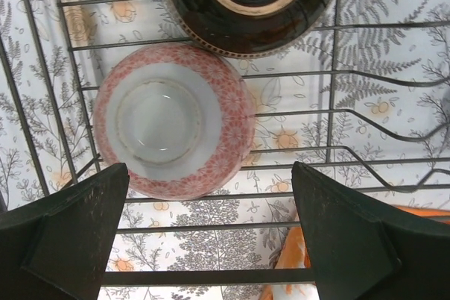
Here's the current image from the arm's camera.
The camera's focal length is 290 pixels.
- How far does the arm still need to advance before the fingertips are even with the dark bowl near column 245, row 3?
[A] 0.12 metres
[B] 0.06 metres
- [B] 0.06 metres
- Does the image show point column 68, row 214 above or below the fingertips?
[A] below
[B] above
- [A] below
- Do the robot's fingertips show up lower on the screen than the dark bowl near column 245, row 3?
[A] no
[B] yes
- [B] yes
